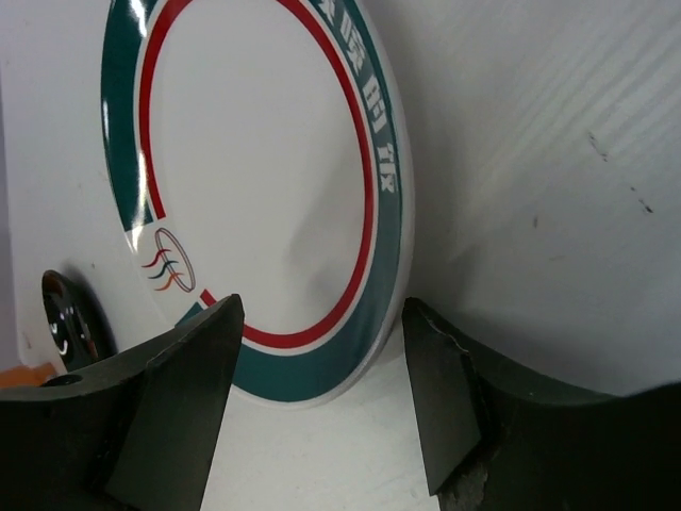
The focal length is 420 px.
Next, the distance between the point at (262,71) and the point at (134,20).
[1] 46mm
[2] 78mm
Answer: 2
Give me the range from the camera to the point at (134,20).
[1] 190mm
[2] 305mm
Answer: 1
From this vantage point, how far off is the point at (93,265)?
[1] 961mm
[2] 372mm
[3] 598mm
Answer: 2
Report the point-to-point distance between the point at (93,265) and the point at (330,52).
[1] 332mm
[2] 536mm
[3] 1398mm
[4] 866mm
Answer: 1
